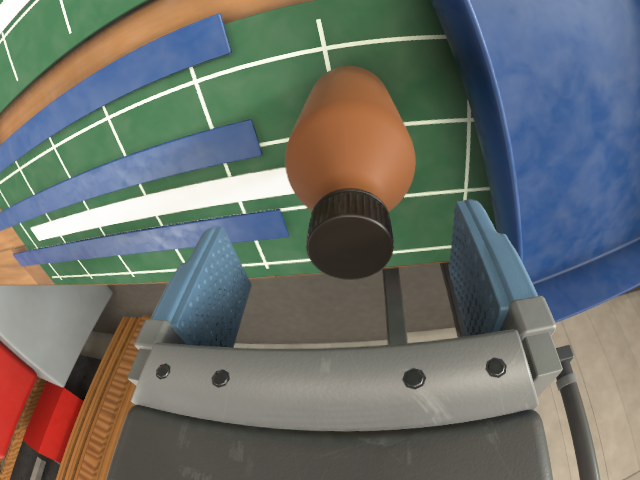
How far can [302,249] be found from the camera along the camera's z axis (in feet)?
1.401

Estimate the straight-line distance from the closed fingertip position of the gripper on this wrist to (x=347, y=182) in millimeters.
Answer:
30

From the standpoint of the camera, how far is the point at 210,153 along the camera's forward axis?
1.095 ft

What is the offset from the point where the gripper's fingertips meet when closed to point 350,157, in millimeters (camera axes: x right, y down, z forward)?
(6, -43, 12)

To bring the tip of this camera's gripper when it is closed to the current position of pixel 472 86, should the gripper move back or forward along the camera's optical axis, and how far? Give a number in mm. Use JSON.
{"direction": "forward", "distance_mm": 101}

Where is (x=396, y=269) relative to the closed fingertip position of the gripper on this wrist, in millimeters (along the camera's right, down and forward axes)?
(114, 44, 352)

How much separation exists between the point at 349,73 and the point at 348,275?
178 mm

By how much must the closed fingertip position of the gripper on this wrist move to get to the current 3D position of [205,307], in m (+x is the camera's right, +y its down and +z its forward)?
(-0.051, 0.021, -0.025)

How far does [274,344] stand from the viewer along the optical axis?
207.5 centimetres

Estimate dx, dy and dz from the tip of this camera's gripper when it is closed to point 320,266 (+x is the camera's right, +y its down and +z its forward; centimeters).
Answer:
(-0.9, 0.8, 0.1)

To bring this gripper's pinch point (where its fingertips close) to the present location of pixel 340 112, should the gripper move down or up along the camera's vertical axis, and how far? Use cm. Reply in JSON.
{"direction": "up", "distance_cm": 7.0}

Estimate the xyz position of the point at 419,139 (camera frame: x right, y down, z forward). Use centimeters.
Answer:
(10.7, -10.8, 30.9)

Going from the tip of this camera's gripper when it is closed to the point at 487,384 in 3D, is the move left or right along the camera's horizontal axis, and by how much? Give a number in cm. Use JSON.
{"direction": "right", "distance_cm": 2.5}

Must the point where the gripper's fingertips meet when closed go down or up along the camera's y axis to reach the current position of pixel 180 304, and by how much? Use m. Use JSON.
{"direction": "down", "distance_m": 0.018}

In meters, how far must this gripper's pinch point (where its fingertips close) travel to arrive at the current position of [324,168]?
0.041

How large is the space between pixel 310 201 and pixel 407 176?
0.056m

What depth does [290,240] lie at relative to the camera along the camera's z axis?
418 mm

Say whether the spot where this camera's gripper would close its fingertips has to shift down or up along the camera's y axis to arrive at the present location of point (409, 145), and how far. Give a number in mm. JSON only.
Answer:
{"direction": "up", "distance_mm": 56}

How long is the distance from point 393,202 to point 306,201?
0.156 ft

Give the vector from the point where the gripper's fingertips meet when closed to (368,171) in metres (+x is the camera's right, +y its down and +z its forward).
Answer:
(0.014, -0.036, 0.011)
